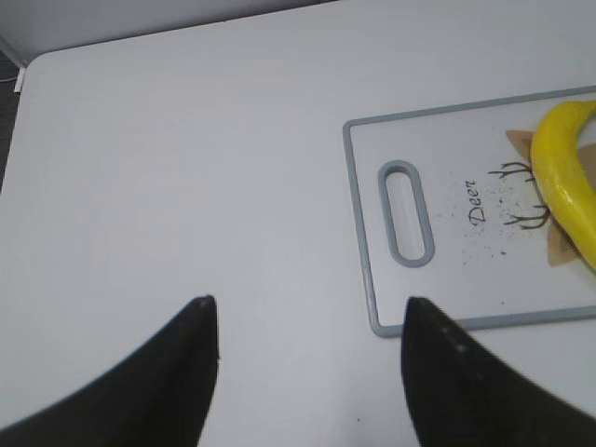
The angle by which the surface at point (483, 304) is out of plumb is 90 deg.
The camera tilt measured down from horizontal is 66 deg.
